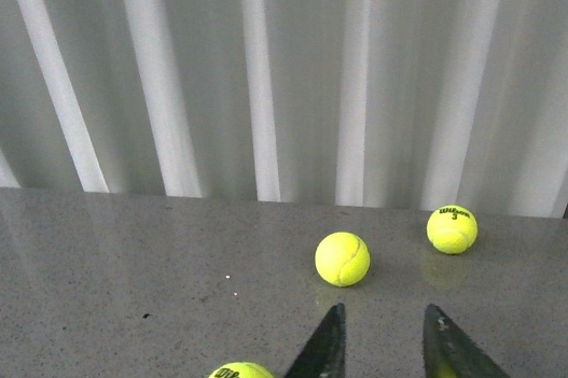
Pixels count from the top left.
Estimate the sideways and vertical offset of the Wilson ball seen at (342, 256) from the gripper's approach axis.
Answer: Left 0.6 centimetres and down 20.9 centimetres
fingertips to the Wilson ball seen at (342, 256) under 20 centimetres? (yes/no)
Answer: No
